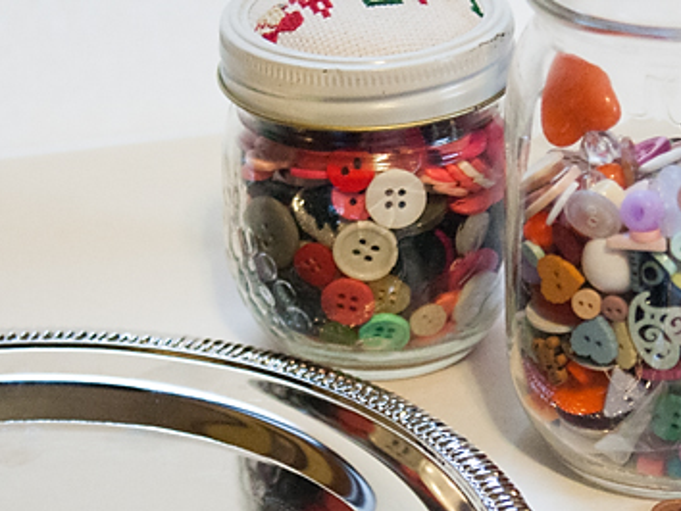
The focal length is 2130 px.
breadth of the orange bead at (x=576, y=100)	0.018 metres
